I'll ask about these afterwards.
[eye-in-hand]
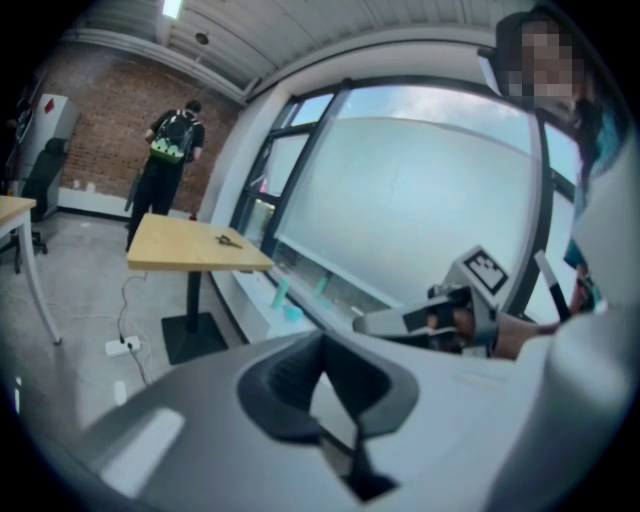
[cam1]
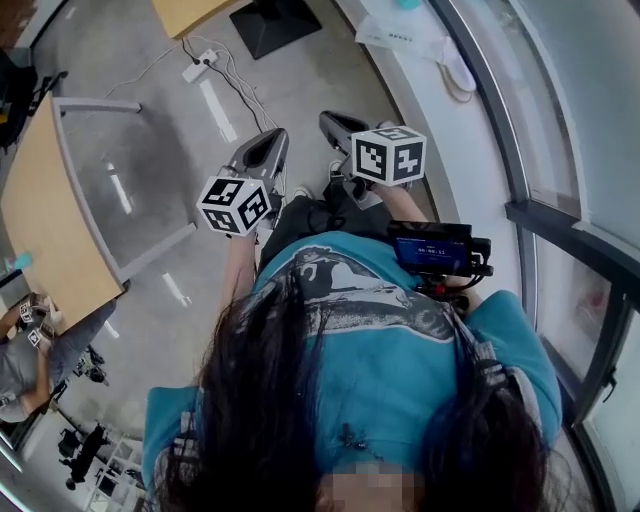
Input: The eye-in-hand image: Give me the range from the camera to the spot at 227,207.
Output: about 1.76 metres
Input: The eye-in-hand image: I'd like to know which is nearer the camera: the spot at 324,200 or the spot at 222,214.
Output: the spot at 324,200
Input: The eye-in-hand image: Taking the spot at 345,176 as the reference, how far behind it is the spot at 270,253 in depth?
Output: about 0.35 metres
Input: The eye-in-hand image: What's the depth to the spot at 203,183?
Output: about 2.18 metres
